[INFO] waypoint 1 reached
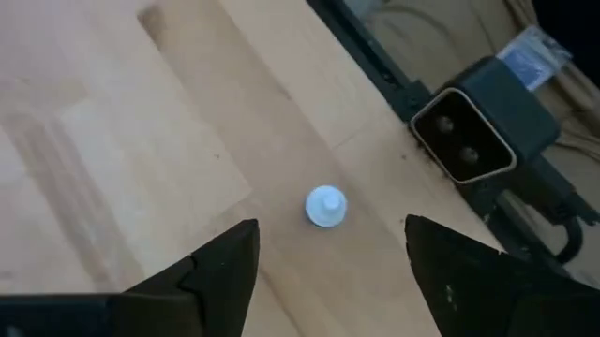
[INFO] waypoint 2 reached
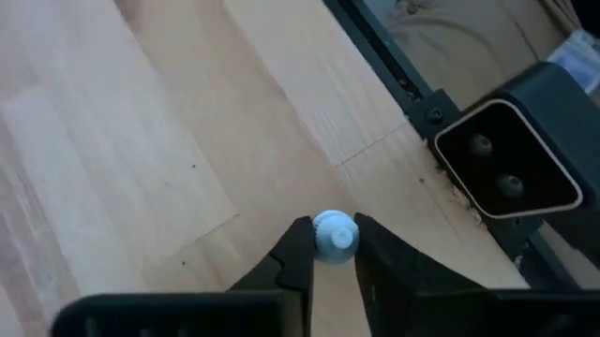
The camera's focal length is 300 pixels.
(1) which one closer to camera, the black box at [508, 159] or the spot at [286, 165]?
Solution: the black box at [508, 159]
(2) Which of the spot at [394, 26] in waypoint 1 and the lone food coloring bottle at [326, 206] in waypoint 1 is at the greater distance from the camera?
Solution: the spot at [394, 26] in waypoint 1
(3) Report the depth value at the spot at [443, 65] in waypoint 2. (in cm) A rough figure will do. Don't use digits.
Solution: fifteen centimetres
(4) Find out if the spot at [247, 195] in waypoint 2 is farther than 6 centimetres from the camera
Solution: yes
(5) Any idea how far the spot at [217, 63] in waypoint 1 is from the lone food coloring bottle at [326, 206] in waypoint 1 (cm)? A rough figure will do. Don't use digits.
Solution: eleven centimetres
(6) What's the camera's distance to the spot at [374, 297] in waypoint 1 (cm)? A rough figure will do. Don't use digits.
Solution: fifteen centimetres
